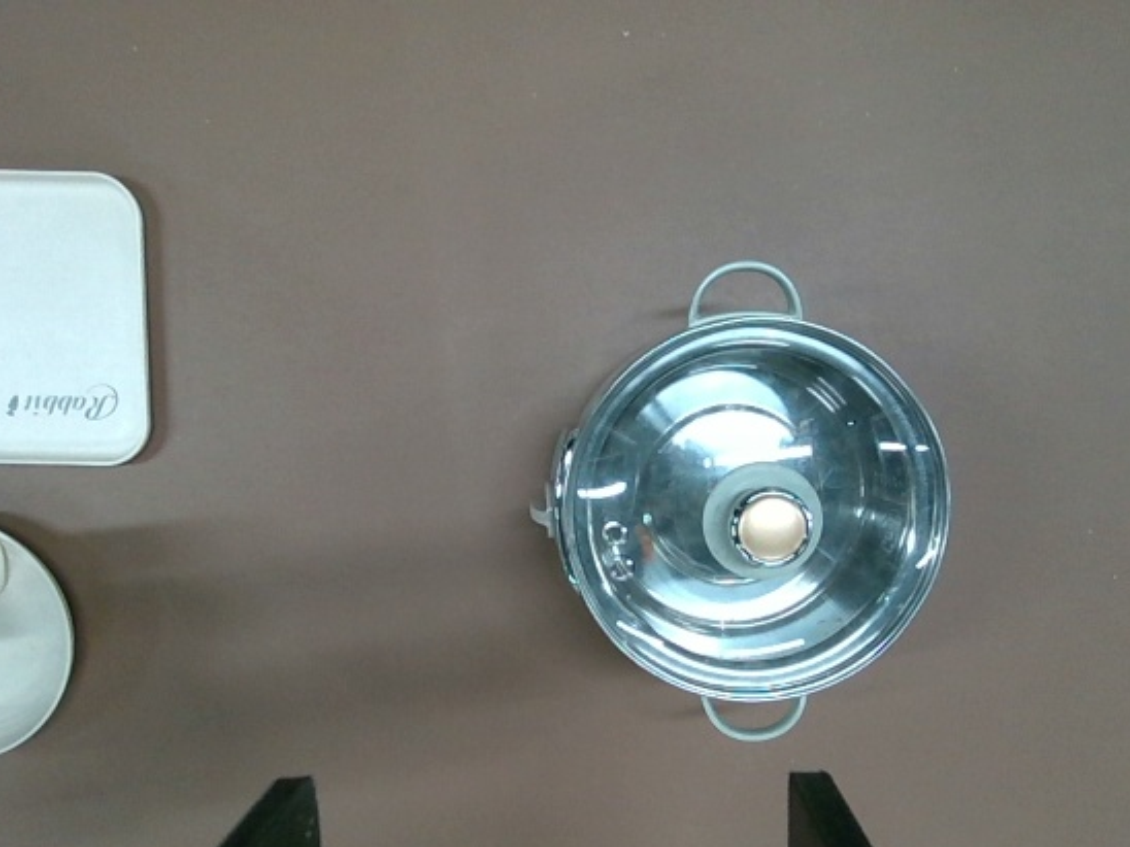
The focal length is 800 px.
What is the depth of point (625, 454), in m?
0.55
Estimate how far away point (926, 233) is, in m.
0.61
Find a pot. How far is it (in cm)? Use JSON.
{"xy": [747, 514], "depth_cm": 44.6}
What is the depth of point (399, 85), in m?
0.60
